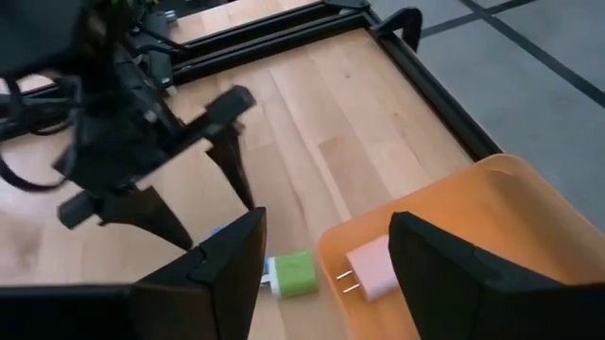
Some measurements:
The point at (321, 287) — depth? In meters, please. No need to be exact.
0.28 meters
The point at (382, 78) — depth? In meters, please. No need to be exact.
0.41 meters
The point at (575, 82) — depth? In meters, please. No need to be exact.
1.42 meters
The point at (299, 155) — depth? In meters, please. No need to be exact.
0.36 meters
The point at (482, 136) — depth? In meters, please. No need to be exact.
0.32 meters
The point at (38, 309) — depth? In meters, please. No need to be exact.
0.03 meters
